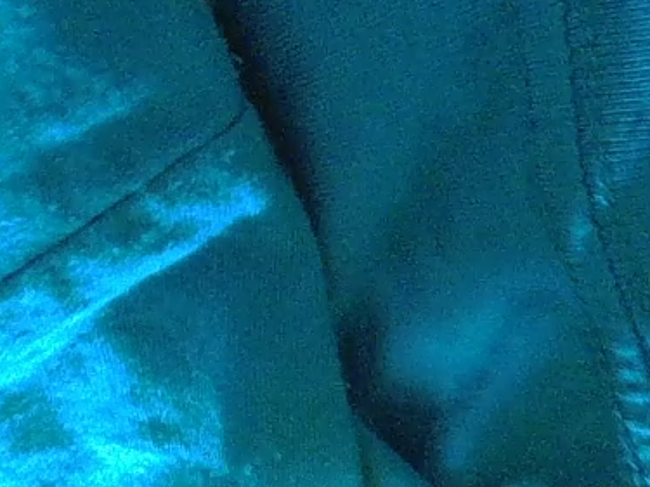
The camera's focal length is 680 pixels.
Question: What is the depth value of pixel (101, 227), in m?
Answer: 0.085

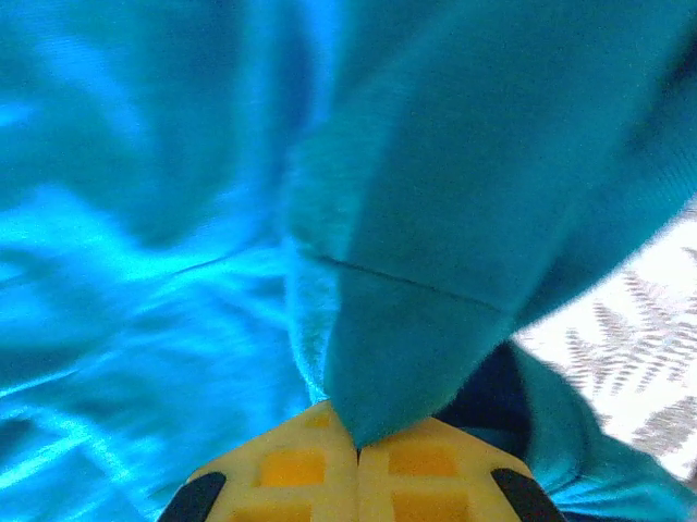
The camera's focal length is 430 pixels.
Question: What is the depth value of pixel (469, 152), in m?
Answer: 0.126

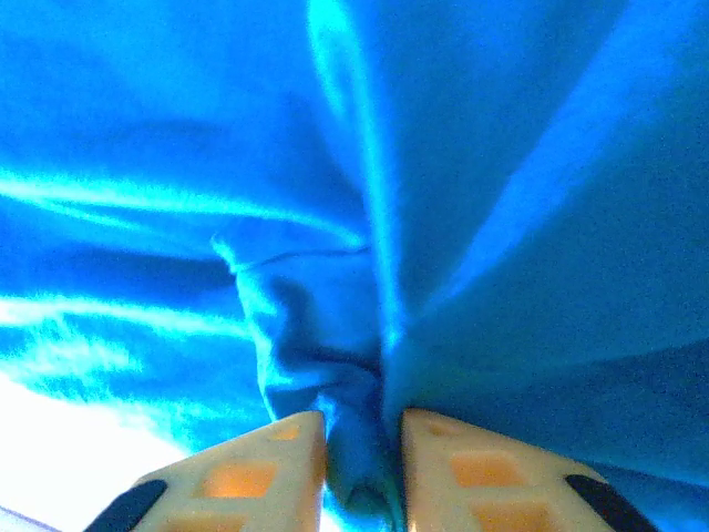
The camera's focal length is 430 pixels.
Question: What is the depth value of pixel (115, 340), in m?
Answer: 0.134

